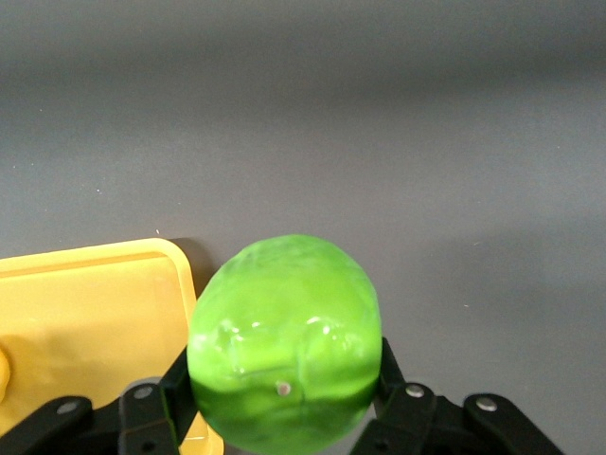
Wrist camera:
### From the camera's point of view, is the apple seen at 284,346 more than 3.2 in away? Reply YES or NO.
YES

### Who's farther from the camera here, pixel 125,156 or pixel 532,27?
Between pixel 125,156 and pixel 532,27, the more distant from the lens is pixel 125,156.

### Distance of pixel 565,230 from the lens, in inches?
Pixel 565,230 is at a depth of 13.6 in.

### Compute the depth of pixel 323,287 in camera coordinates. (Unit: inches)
Pixel 323,287 lies at roughly 4.6 in from the camera.

